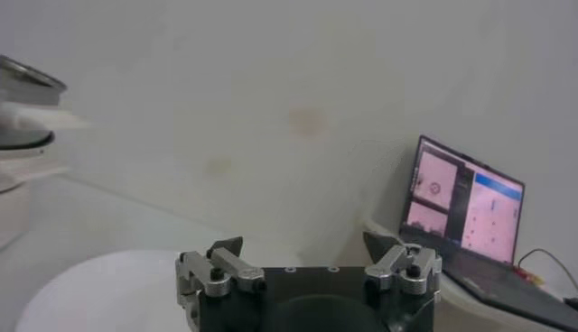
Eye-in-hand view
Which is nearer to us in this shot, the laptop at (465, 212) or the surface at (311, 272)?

Closer: the surface at (311, 272)

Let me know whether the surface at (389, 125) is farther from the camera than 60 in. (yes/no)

No.

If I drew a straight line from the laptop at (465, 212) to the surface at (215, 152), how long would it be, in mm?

I get 646 mm.

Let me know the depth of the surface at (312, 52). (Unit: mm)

Roughly 706 mm from the viewpoint.

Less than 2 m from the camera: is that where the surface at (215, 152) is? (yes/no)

Yes.

